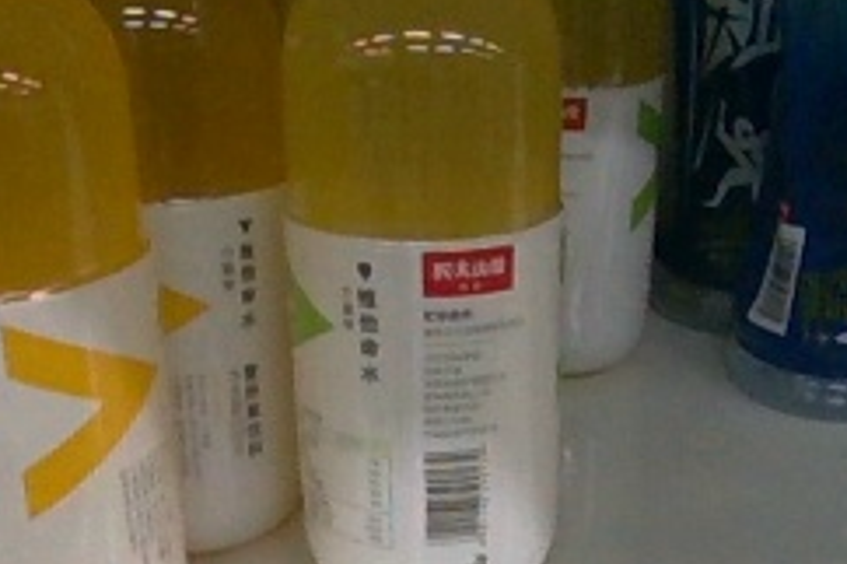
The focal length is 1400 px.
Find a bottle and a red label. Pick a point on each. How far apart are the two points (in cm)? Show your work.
Bottle: at (425, 54), depth ≈ 29.4 cm
Red label: at (456, 267), depth ≈ 30.7 cm
Offset in the image plane ≈ 4.4 cm
Depth offset = 30.7 - 29.4 = 1.3 cm
Straight-line distance = sqrt(offset in the image plane^2 + depth offset^2) = sqrt(4.4^2 + 1.3^2) = 4.6 cm
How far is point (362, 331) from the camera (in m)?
0.315
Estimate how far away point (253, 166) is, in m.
0.329
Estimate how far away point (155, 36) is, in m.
0.309
